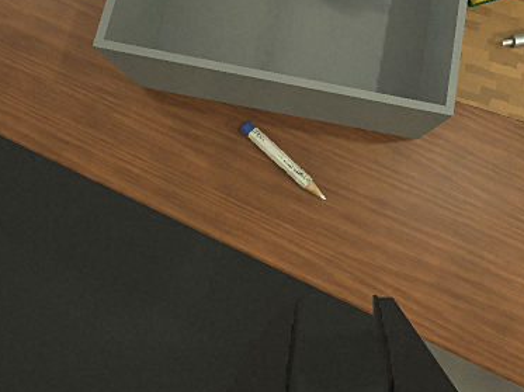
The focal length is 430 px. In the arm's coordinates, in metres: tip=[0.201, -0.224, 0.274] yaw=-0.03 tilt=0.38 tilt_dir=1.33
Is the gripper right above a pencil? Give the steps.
Pencil: at (280, 158)
Where the gripper would land: (308, 245)
Error right in the image ≈ -0.022 m
Error up in the image ≈ 0.071 m
Image right, in the arm's axes = (cos(yaw), sin(yaw)) = (cos(-0.03), sin(-0.03)) = (1.000, -0.030)
Image up, in the arm's axes = (-sin(yaw), cos(yaw)) = (0.030, 1.000)
Move = error right × image right + error up × image up = -0.022 × (1.000, -0.030) + 0.071 × (0.030, 1.000) = (-0.020, 0.072) m
Goal = tip + move = (0.201, -0.224) + (-0.020, 0.072) = (0.181, -0.152) m
Distance to move = √((-0.020)² + 0.072²) = 0.075 m
Lined up (within 0.02 m)? 0.075 ≥ 0.02, so no
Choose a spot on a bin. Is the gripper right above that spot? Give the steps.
Bin: at (267, 16)
Where the gripper would land: (308, 245)
Error right in the image ≈ -0.032 m
Error up in the image ≈ 0.200 m
Image right, in the arm's axes = (cos(yaw), sin(yaw)) = (cos(-0.03), sin(-0.03)) = (1.000, -0.030)
Image up, in the arm's axes = (-sin(yaw), cos(yaw)) = (0.030, 1.000)
Move = error right × image right + error up × image up = -0.032 × (1.000, -0.030) + 0.200 × (0.030, 1.000) = (-0.026, 0.201) m
Goal = tip + move = (0.201, -0.224) + (-0.026, 0.201) = (0.175, -0.023) m
Distance to move = √((-0.026)² + 0.201²) = 0.203 m
Lined up (within 0.02 m)? 0.203 ≥ 0.02, so no
